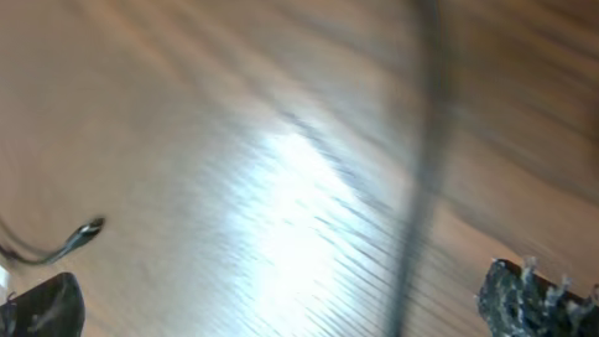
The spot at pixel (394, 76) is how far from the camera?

~5.7 inches

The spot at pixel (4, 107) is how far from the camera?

~9.9 inches

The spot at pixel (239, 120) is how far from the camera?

~6.9 inches

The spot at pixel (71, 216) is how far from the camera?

~9.8 inches

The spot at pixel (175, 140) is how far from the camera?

~7.7 inches

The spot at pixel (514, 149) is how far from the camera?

~5.3 inches

